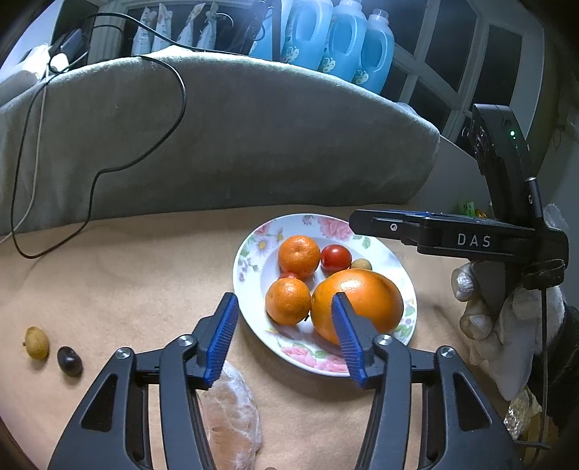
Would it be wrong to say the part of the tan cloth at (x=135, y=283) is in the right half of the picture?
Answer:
yes
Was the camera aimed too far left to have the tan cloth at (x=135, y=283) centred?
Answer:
no
